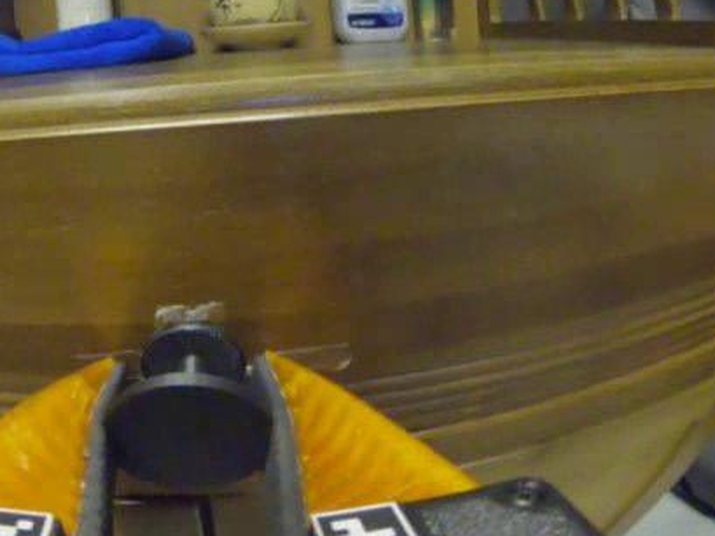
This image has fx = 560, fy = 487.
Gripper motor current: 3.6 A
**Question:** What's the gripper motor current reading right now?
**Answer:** 3.6 A

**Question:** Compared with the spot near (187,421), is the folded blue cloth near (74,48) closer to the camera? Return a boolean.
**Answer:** False

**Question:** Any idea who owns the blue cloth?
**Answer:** Can't tell from the photo who owns it.

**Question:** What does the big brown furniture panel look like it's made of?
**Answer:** Wood, with a glossy finish

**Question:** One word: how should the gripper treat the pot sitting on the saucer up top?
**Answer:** Gently

